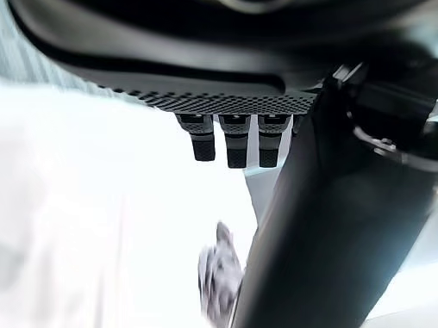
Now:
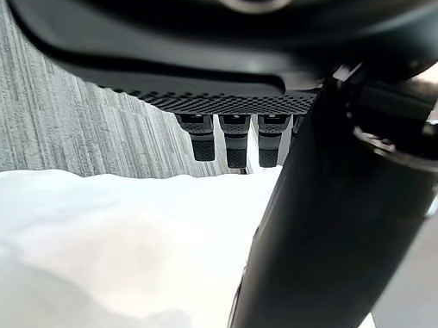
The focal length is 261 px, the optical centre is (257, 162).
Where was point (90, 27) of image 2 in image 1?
on the gripper
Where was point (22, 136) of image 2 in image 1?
out of view
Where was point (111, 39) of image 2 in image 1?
on the gripper
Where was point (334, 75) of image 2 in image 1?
on the gripper
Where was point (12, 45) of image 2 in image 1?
out of view
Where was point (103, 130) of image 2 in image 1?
[3, 64]
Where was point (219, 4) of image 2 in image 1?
on the gripper
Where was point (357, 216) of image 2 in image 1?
on the gripper
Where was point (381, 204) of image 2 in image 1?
on the gripper
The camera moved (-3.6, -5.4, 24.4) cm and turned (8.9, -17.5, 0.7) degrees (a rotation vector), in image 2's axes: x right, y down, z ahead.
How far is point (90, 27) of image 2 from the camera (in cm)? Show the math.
In image 1: it moves with the camera, so can't triangulate
Estimated depth ≈ 5.1 cm
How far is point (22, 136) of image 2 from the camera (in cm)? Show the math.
In image 1: out of view, so can't triangulate
Estimated depth ≈ 60.0 cm
